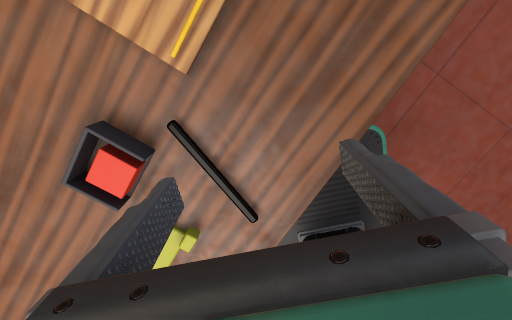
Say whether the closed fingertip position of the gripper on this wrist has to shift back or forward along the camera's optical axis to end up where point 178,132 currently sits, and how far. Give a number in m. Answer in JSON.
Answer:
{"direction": "forward", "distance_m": 0.160}

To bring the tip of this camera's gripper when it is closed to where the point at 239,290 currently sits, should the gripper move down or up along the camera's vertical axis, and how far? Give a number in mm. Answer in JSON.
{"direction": "down", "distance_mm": 19}

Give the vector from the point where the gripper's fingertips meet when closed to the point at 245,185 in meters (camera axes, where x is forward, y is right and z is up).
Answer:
(0.199, -0.016, -0.025)

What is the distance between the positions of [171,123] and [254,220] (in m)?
0.17

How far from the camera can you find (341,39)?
32.1cm

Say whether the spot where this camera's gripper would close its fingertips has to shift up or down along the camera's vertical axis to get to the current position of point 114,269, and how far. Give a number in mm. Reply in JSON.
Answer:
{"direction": "down", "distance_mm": 32}

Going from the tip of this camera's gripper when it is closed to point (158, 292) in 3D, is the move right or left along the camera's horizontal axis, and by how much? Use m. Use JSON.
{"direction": "left", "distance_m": 0.026}

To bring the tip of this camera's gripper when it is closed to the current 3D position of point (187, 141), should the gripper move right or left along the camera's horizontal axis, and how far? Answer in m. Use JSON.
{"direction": "left", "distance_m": 0.089}

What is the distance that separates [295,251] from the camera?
2.77 inches

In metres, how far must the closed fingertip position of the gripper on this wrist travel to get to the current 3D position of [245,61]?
0.19

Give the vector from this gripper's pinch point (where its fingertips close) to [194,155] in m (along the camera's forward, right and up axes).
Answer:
(0.170, -0.081, 0.016)

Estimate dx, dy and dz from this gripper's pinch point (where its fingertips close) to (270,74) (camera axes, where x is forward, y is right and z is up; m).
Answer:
(0.149, 0.016, 0.114)

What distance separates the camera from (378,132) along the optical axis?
915mm

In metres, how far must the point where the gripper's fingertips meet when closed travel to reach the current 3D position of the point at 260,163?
0.19

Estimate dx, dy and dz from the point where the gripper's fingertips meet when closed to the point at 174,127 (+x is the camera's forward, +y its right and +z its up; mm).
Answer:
(158, -103, 51)

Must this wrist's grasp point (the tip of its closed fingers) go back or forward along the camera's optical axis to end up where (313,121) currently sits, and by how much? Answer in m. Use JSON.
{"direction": "forward", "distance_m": 0.168}

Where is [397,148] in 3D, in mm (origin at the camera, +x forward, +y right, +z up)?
(1196, 615, 50)

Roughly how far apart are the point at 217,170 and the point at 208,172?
1.2cm

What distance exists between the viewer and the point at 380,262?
2.39 inches
